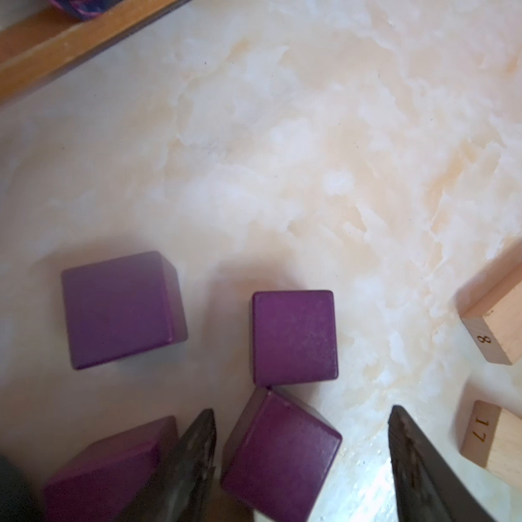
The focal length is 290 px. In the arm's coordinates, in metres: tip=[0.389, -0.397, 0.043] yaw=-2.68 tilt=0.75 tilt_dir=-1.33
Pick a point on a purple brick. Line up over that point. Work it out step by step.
Purple brick: at (293, 318)
Spot straight below the gripper: (299, 420)
Gap right in the picture ≈ -0.003 m
Gap up in the picture ≈ 0.030 m
Picture right, in the arm's axes = (cos(yaw), sin(yaw)) = (cos(-2.68), sin(-2.68)) = (-0.895, -0.445)
Picture up, in the arm's axes = (-sin(yaw), cos(yaw)) = (0.445, -0.895)
Move = gap right × picture right + gap up × picture up = -0.003 × (-0.895, -0.445) + 0.030 × (0.445, -0.895) = (0.016, -0.026) m
Target = tip + move = (0.389, -0.397) + (0.016, -0.026) = (0.405, -0.423) m
Length of the move = √(0.016² + (-0.026)²) = 0.031 m
Lined up already (within 0.02 m)? 0.031 ≥ 0.02, so no
